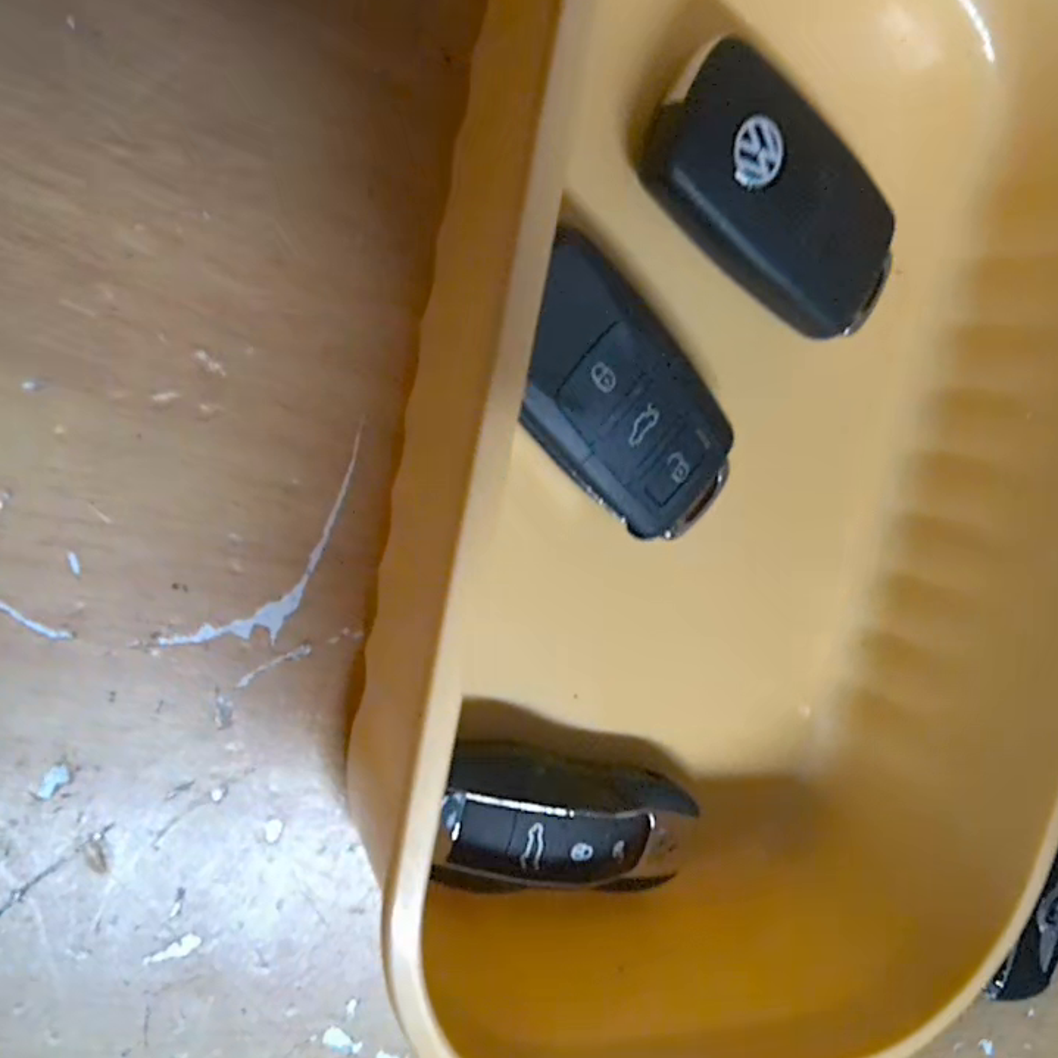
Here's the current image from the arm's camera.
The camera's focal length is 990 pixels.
Input: need width of the black car key near (761,180)
Roughly is fine.
Output: About 4 centimeters.
Input: Compute the depth of the black car key near (761,180) in camera coordinates. Roughly is fine.
Output: Estimated at 21 centimeters.
